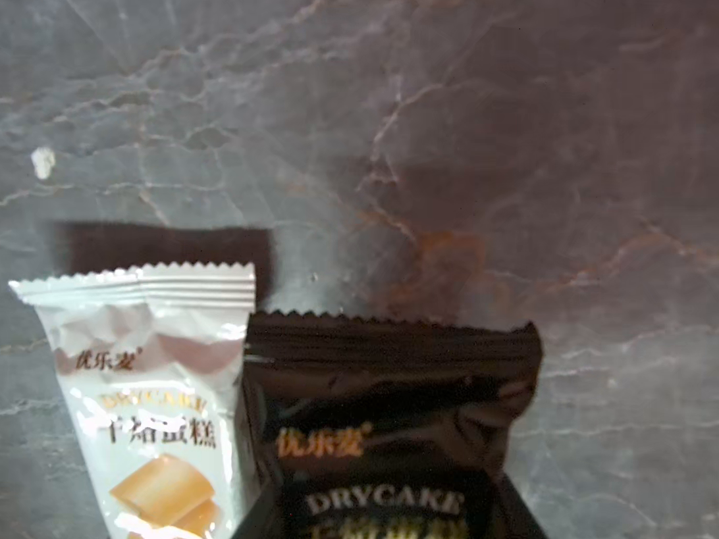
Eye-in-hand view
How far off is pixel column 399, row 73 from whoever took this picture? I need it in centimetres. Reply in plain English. From the lens, pixel column 399, row 73 is about 9.5 cm away.
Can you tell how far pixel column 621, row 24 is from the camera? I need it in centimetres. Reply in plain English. The camera depth at pixel column 621, row 24 is 8.7 cm.
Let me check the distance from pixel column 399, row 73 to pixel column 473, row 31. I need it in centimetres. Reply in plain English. Straight-line distance, pixel column 399, row 73 to pixel column 473, row 31: 1.7 cm.
